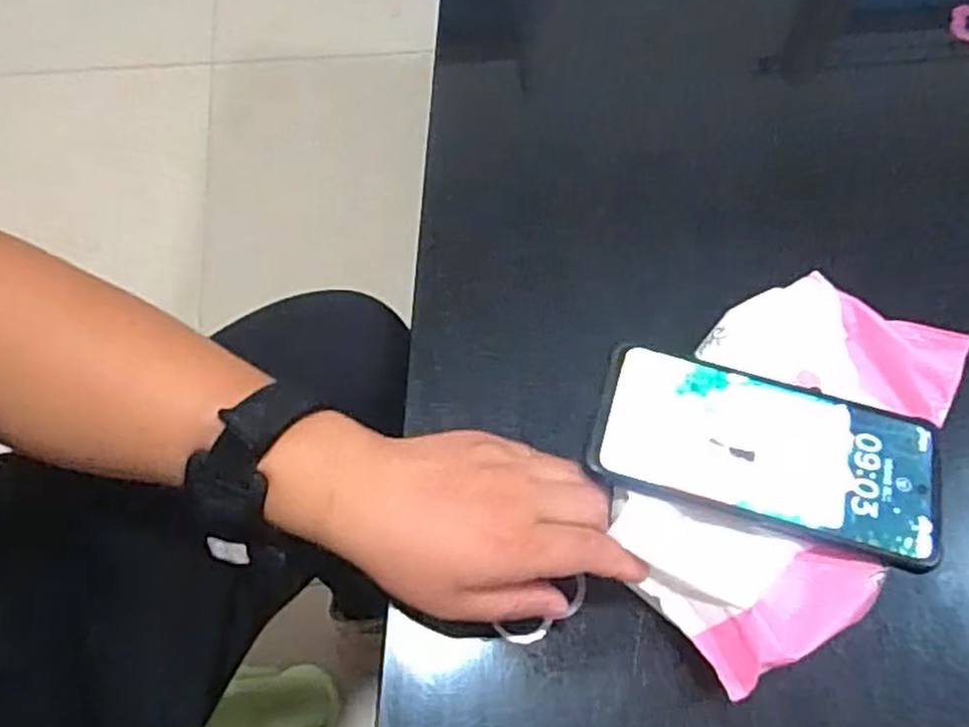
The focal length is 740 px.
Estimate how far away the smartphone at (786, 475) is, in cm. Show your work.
Edges: (601, 410), (940, 506)
Actual size parallel to the image plane ≈ 16.9 cm
Apparent size = sqrt((940 - 601)^2 + (506 - 410)^2) = 352 px
Depth = focal length * actual size / apparent size = 740 * 16.9 / 352 = 35.5 cm
